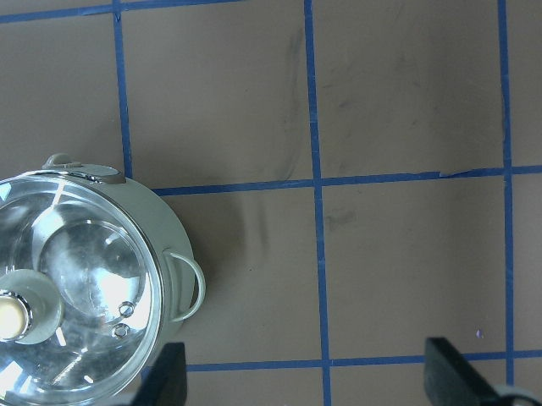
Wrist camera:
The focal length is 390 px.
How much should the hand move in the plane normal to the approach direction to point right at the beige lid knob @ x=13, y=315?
left by 22.6 centimeters, down by 4.9 centimeters
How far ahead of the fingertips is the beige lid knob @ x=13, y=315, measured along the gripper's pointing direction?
roughly 15.8 centimeters
